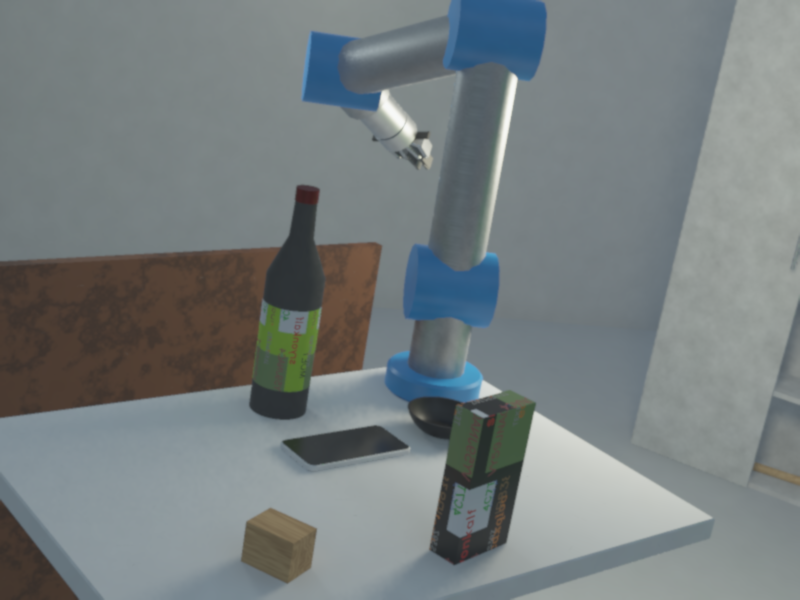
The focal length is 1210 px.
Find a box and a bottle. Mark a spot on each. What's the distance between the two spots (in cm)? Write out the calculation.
Box: at (481, 475), depth ~ 126.9 cm
Bottle: at (290, 318), depth ~ 152.5 cm
Gap in the image plane ~ 27.5 cm
Depth gap = 152.5 - 126.9 = 25.6 cm
Total distance = sqrt(gap in the image plane**2 + depth gap**2) = sqrt(27.5**2 + 25.6**2) = 37.6 cm
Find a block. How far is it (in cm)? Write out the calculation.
Position in the image: (278, 545)
Opposite edges: (245, 530), (311, 560)
Span in the image = sqrt((311 - 245)**2 + (560 - 530)**2) = 72 px
Real span ~ 7.3 cm
Depth = focal length * real span / span in the image = 1210 * 7.3 / 72 = 122.7 cm
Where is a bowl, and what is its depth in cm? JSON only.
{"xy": [433, 415], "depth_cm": 164.1}
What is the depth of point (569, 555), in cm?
135.2
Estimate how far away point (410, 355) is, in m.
1.722
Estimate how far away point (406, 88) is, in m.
4.019
